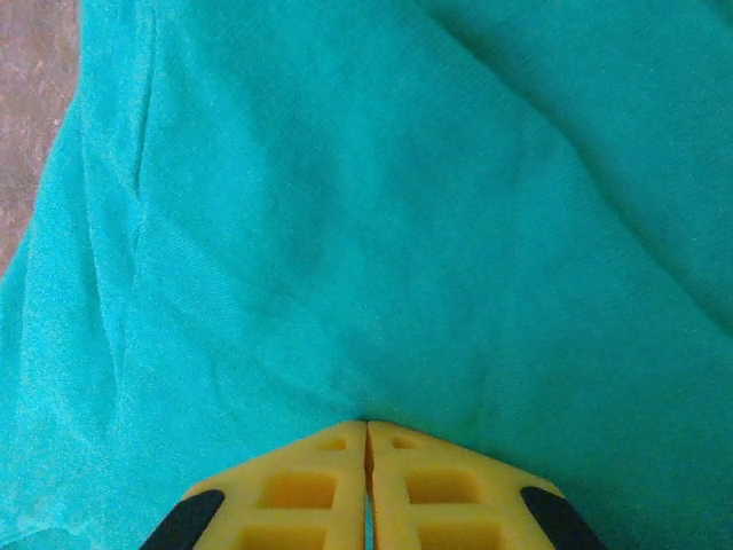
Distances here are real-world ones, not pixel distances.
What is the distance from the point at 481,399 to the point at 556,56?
5.7 centimetres

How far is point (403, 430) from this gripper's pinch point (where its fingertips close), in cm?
1.3

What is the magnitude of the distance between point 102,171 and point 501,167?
102 millimetres

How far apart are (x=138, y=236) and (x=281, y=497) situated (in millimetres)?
77

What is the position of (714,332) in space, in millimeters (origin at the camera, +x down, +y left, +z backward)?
(9, -48, -63)

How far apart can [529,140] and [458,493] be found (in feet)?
0.19

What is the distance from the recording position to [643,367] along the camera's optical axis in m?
0.07

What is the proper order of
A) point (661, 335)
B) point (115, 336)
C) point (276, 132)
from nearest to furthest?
1. point (661, 335)
2. point (276, 132)
3. point (115, 336)

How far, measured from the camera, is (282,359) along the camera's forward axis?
9.8 centimetres

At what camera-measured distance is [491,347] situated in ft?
0.26

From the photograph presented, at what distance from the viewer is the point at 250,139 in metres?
0.09

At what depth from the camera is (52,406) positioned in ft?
0.47

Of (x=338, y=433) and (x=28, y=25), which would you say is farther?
(x=28, y=25)

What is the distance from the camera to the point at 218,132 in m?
0.10

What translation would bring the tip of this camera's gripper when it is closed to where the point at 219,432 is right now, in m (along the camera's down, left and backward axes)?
(0.005, 0.038, -0.018)

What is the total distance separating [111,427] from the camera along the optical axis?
5.14 inches

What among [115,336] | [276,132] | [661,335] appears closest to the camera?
[661,335]

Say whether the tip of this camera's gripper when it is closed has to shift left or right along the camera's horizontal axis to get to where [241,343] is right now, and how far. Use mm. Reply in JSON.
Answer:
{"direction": "left", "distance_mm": 30}

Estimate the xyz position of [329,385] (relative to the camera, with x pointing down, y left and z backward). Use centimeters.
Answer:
(2.4, 0.9, -9.3)

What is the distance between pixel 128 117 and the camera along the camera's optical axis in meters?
0.11

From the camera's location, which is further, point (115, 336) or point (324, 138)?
point (115, 336)

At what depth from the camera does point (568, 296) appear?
70mm

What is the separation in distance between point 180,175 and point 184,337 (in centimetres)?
3.9

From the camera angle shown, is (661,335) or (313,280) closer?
(661,335)

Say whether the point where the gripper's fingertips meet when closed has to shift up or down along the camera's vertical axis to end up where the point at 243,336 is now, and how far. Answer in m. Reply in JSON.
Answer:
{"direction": "up", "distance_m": 0.020}

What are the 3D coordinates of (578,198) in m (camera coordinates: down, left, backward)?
(-0.011, -0.031, -0.067)

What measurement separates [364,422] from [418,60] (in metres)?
0.07
